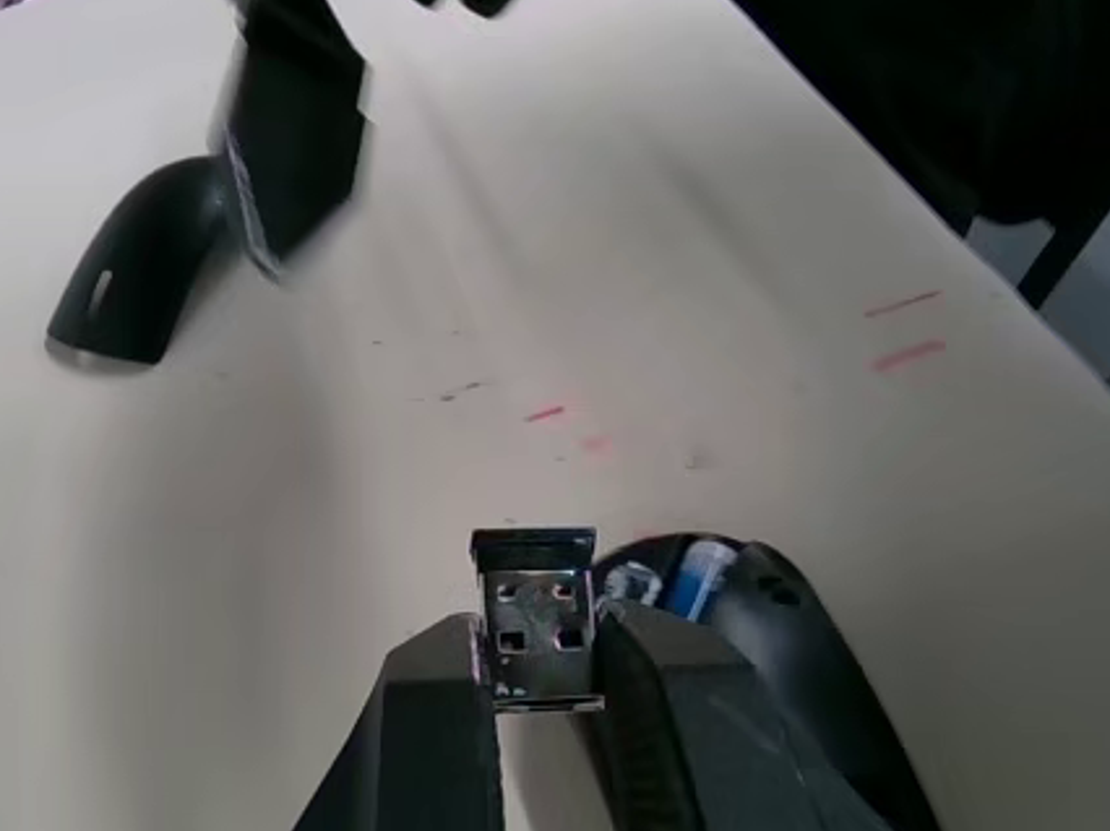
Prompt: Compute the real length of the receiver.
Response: 1.9 cm

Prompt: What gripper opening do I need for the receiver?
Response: 1.1 cm

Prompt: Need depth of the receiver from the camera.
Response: 10.3 cm

